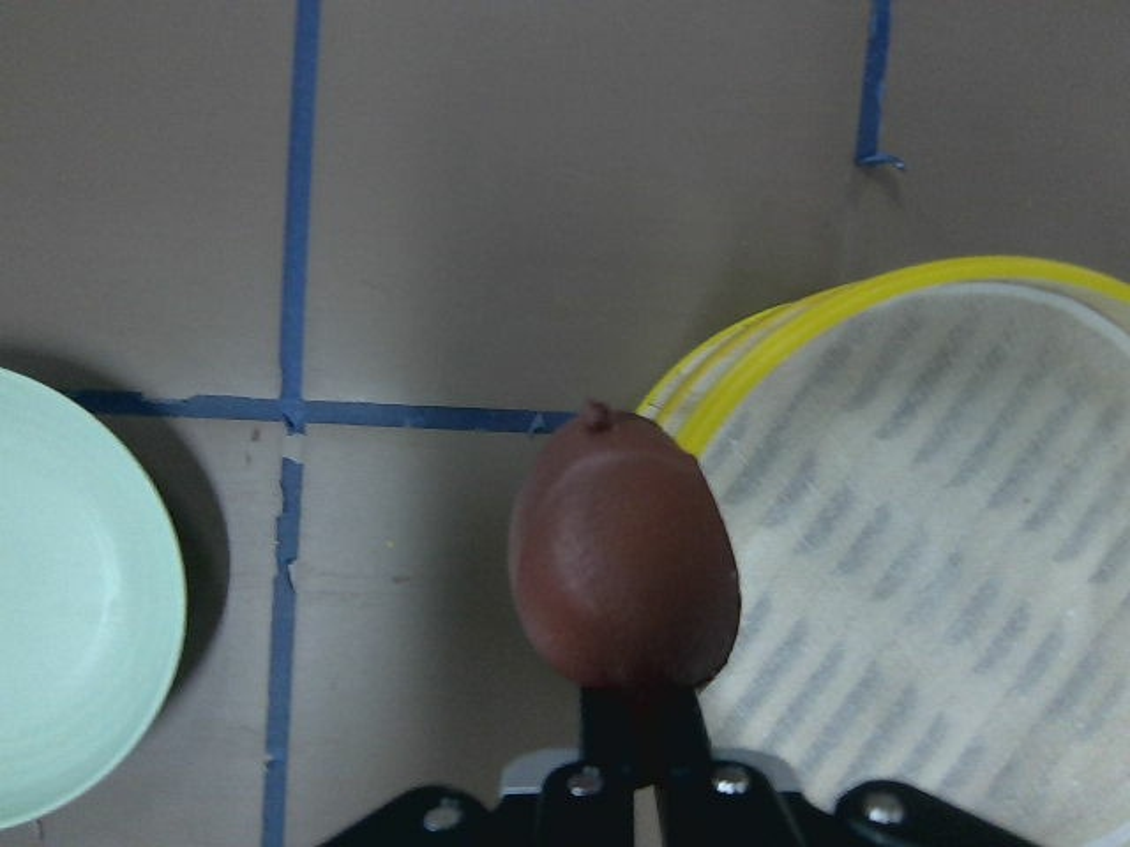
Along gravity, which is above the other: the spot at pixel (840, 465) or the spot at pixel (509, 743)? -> The spot at pixel (840, 465)
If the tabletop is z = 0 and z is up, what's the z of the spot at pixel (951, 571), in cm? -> 9.1 cm
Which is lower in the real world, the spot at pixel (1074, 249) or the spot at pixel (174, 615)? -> The spot at pixel (1074, 249)
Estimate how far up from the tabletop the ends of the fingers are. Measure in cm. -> 21.2 cm
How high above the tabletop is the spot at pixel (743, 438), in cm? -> 9.6 cm
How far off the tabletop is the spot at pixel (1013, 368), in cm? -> 9.1 cm
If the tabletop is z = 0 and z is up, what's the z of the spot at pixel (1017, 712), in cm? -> 9.3 cm
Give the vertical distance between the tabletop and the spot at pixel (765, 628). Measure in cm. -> 9.1 cm
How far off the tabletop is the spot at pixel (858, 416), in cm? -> 9.1 cm
